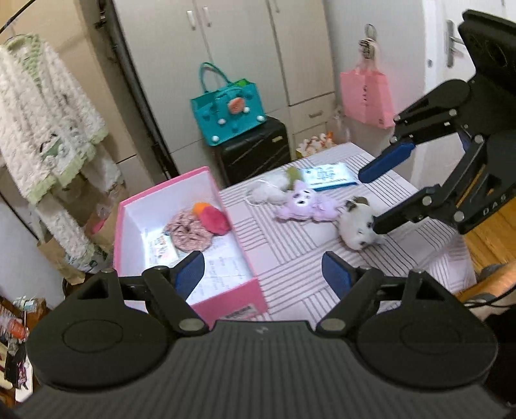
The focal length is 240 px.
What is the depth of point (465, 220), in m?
0.104
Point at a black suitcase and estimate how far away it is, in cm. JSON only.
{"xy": [258, 150], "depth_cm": 109.5}
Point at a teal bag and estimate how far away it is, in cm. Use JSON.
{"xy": [230, 111], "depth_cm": 96.0}
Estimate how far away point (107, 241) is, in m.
0.952
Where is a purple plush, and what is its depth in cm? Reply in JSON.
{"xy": [305, 204], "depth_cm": 45.1}
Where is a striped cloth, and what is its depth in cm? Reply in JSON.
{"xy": [283, 252], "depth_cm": 42.4}
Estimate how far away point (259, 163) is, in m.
1.137
